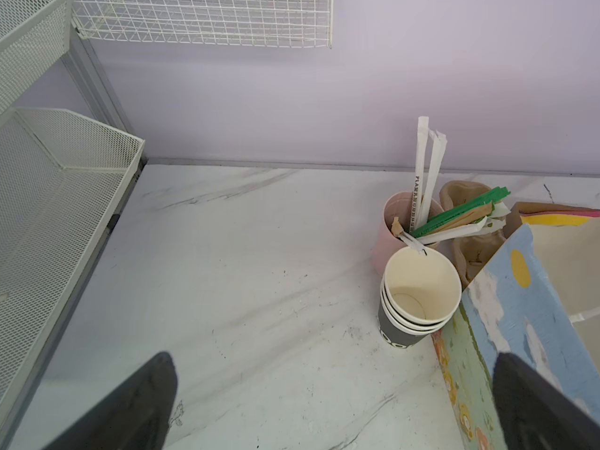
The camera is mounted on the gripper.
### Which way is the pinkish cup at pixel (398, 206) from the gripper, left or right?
For the pinkish cup at pixel (398, 206), it's right.

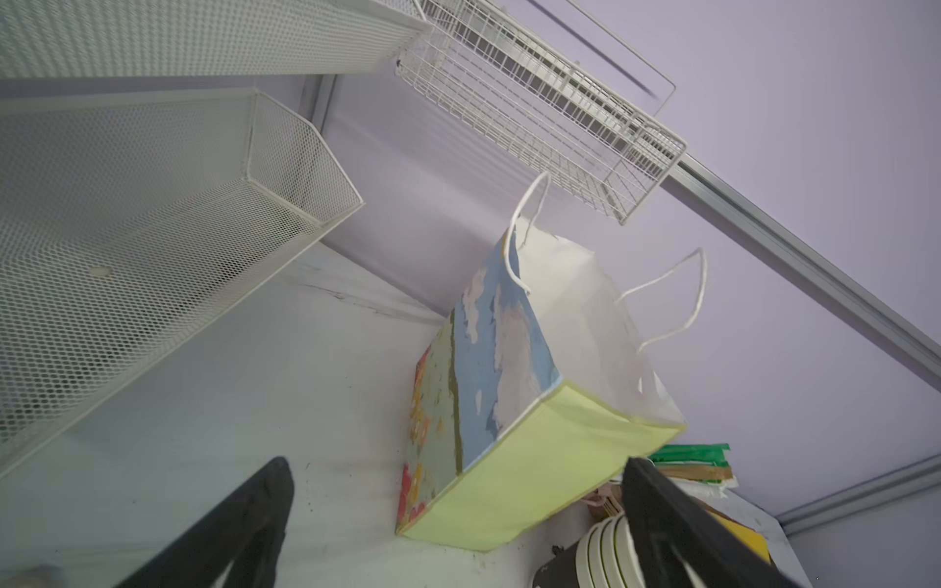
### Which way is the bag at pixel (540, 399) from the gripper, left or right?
For the bag at pixel (540, 399), it's right.

